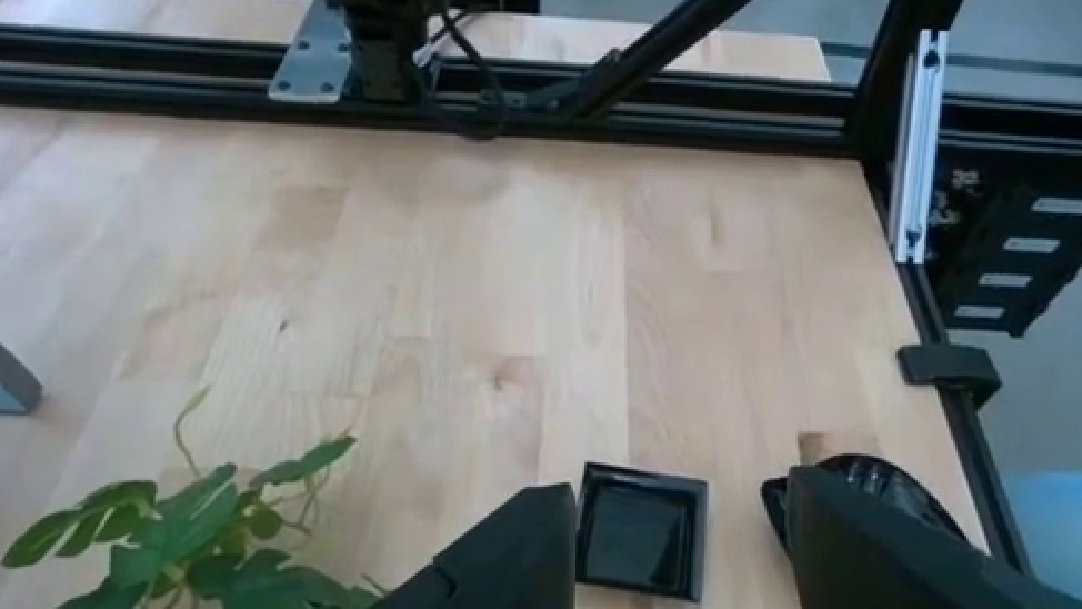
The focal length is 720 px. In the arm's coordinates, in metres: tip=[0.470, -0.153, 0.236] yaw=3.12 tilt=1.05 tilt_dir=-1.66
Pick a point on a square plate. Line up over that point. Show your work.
Square plate: pixel (636, 536)
Going straight down, the gripper lands: below the image
Gap right in the image ≈ 0.029 m
Gap up in the image ≈ 0.108 m
Image right, in the arm's axes = (cos(yaw), sin(yaw)) = (cos(3.12), sin(3.12)) = (-1.000, 0.022)
Image up, in the arm's axes = (-sin(yaw), cos(yaw)) = (-0.022, -1.000)
Move = gap right × image right + gap up × image up = 0.029 × (-1.000, 0.022) + 0.108 × (-0.022, -1.000) = (-0.031, -0.107) m
Target = tip + move = (0.470, -0.153) + (-0.031, -0.107) = (0.439, -0.260) m
Distance to move = √((-0.031)² + (-0.107)²) = 0.111 m
Lined up before the move (within 0.02 m)? 0.111 ≥ 0.02, so no
